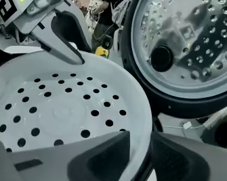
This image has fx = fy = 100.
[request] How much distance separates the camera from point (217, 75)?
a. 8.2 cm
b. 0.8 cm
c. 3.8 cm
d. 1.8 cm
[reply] a. 8.2 cm
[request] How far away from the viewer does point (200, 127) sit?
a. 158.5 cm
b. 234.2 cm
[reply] a. 158.5 cm
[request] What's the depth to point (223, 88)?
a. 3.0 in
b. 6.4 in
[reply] a. 3.0 in
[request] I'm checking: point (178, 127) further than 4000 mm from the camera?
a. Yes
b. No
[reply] b. No
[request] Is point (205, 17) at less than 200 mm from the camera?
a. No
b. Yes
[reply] b. Yes
